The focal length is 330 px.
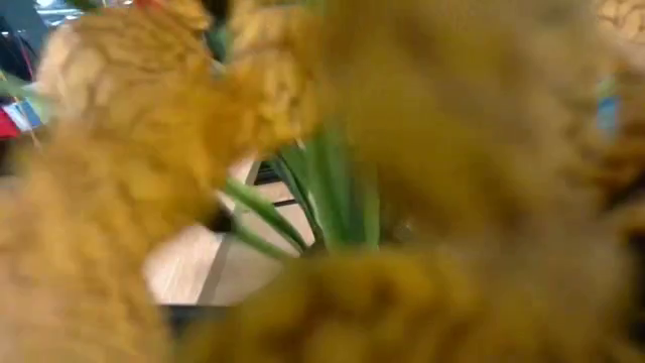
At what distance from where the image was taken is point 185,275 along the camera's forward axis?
0.19 m

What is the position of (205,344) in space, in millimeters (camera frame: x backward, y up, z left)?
(-38, -19, 14)

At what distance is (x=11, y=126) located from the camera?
5.632ft

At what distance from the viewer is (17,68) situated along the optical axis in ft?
9.31

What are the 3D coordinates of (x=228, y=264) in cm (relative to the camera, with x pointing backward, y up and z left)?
(-19.6, -4.8, 5.9)

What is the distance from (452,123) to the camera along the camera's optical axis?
64mm

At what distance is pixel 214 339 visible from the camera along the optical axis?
0.123 feet

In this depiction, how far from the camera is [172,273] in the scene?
7.44 inches

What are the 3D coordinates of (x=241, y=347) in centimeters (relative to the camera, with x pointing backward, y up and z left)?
(-3.7, -1.8, 1.0)

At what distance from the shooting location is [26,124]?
1.74m

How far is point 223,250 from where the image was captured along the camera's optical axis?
0.20 m

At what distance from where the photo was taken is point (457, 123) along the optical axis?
64 mm
